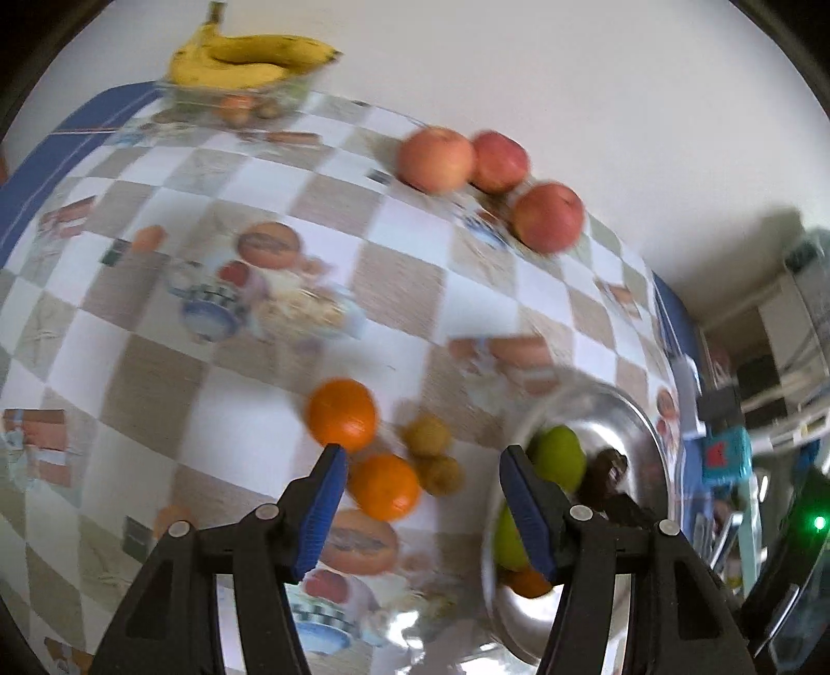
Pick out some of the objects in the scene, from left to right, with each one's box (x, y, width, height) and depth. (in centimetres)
1. orange fruit: [306, 379, 71, 74]; 15.3 cm
2. orange fruit: [348, 454, 73, 67]; 14.9 cm
3. red apple: [397, 127, 78, 67]; 23.5 cm
4. small brown round fruit: [402, 413, 50, 45]; 17.6 cm
5. small brown round fruit: [414, 456, 51, 41]; 17.1 cm
6. red apple: [471, 130, 59, 65]; 27.5 cm
7. metal bowl: [481, 378, 192, 287]; 24.4 cm
8. green fruit: [494, 505, 35, 66]; 15.9 cm
9. orange fruit: [504, 566, 48, 33]; 16.1 cm
10. red apple: [511, 182, 74, 72]; 26.3 cm
11. green fruit: [532, 425, 55, 68]; 19.3 cm

